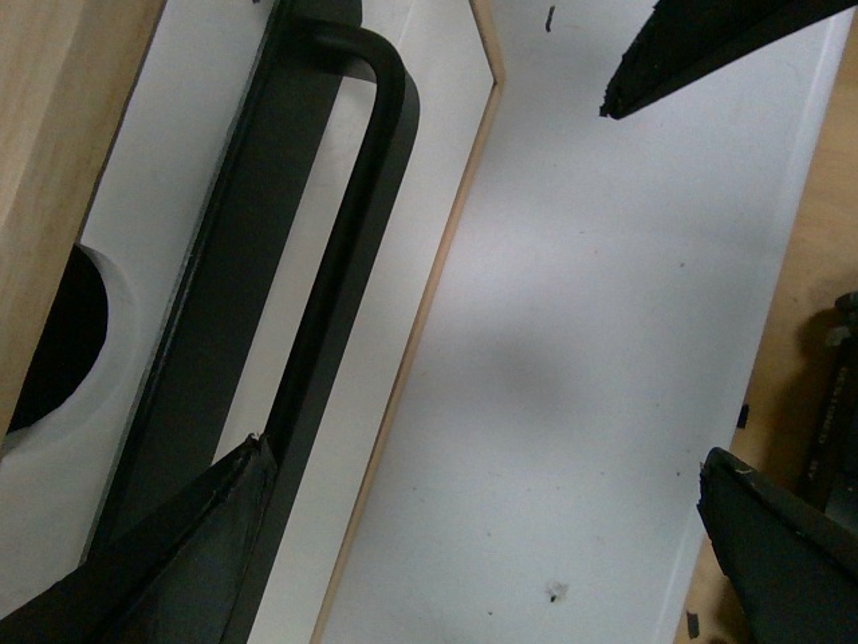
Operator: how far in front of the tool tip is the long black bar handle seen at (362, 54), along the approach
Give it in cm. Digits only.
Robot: 6.7
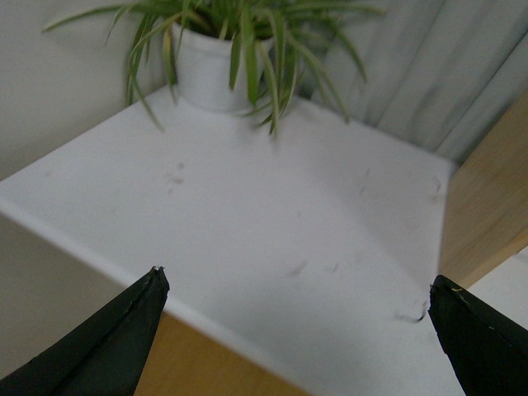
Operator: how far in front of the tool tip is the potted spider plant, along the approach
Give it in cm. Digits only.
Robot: 41.6
